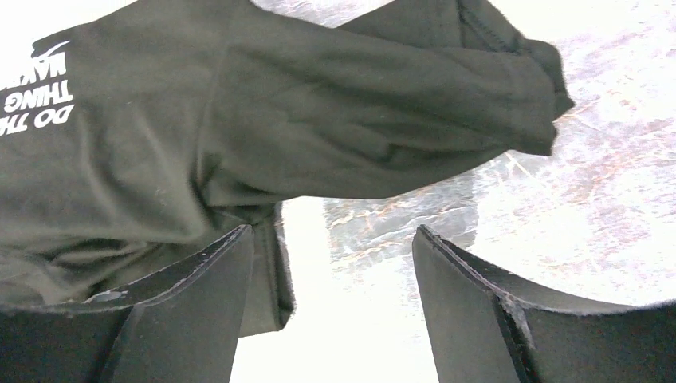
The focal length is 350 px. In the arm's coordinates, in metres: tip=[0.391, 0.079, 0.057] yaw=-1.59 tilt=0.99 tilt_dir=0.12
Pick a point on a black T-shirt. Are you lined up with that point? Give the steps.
Black T-shirt: at (195, 107)
Where the gripper would land, going straight down: (350, 229)
Error right in the image ≈ -0.074 m
Error up in the image ≈ 0.063 m
Image right, in the arm's axes = (cos(yaw), sin(yaw)) = (cos(-1.59), sin(-1.59)) = (-0.019, -1.000)
Image up, in the arm's axes = (-sin(yaw), cos(yaw)) = (1.000, -0.019)
Move = error right * image right + error up * image up = -0.074 * (-0.019, -1.000) + 0.063 * (1.000, -0.019) = (0.064, 0.073) m
Target = tip + move = (0.391, 0.079) + (0.064, 0.073) = (0.455, 0.152) m
Length of the move = sqrt(0.064^2 + 0.073^2) = 0.097 m
Lined up (within 0.02 m)? 0.097 >= 0.02, so no
